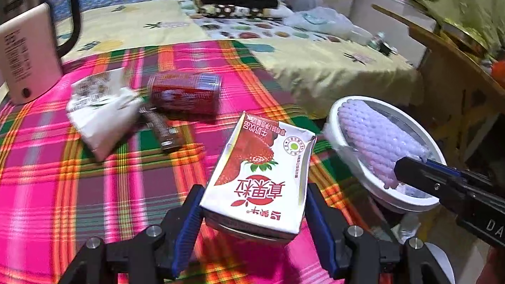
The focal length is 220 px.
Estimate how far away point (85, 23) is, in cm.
75.5
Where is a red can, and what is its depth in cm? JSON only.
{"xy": [186, 94], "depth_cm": 23.6}
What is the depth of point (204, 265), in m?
0.142
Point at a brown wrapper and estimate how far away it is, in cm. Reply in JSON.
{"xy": [163, 131], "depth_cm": 22.9}
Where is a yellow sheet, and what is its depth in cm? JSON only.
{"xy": [328, 58], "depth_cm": 74.2}
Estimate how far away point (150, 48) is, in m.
0.387
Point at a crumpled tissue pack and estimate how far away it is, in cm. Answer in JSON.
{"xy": [105, 115], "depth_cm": 18.6}
